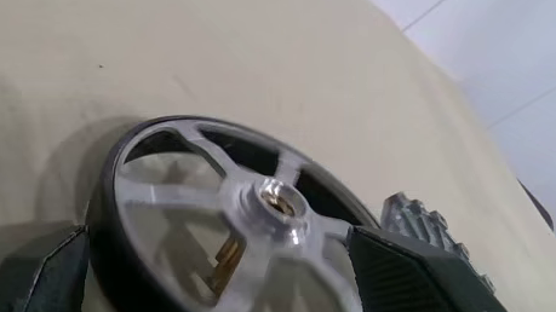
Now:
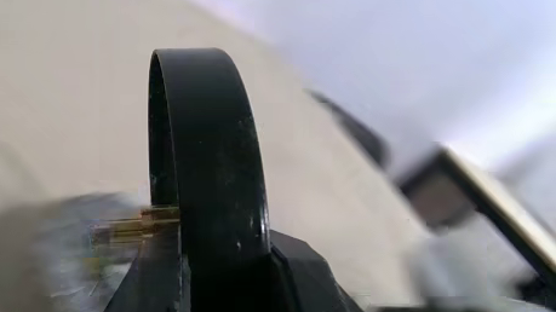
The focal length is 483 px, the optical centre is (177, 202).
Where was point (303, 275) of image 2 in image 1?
on the gripper
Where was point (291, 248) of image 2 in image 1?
on the gripper
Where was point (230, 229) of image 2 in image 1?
moved
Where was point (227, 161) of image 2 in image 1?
moved
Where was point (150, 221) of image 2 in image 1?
on the gripper
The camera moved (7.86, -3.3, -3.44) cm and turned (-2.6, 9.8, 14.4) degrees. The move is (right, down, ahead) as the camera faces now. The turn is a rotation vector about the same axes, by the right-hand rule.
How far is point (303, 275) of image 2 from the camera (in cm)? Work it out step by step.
Same point in image 1: it moves with the camera, so can't triangulate
Estimated depth ≈ 7.4 cm
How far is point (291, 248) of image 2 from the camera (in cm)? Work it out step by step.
Same point in image 1: it moves with the camera, so can't triangulate
Estimated depth ≈ 8.2 cm
